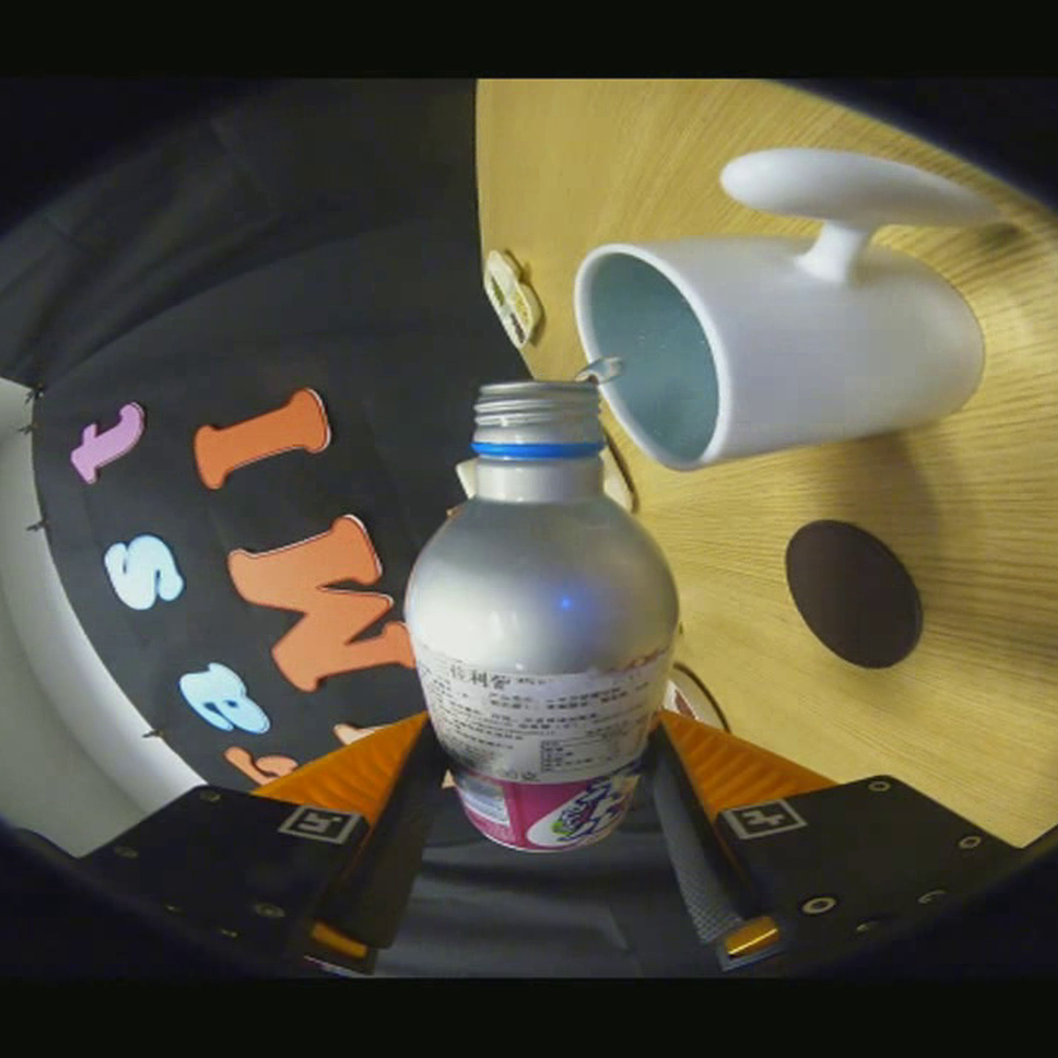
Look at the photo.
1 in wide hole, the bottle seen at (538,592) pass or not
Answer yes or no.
No.

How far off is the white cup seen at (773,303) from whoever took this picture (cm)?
7.2 cm.

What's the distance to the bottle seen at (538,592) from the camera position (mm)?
91 mm.

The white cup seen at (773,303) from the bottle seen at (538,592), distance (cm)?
8.1 cm.

